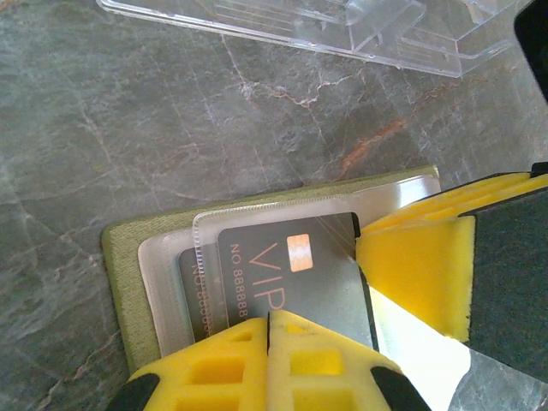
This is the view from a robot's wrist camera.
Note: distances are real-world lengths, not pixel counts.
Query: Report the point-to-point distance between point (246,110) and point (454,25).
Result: approx. 16.7 cm
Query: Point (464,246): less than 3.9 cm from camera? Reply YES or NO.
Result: NO
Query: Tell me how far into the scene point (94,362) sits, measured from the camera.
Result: approx. 8.1 cm
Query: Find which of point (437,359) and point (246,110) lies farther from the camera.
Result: point (437,359)
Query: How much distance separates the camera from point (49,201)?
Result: approx. 7.8 cm
